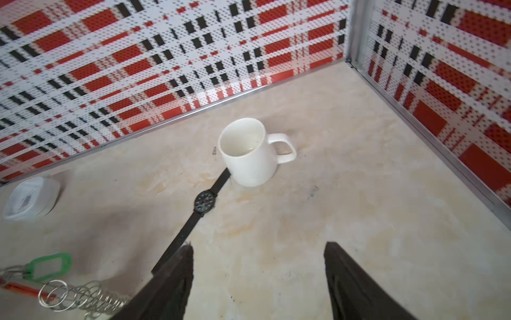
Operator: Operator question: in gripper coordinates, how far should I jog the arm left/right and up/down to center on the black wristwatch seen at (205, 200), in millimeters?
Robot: 97 mm to the left; 133 mm down
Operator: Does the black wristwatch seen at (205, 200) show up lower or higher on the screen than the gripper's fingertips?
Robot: higher
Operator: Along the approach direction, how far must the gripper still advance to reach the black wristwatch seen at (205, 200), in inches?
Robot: approx. 8.1 in
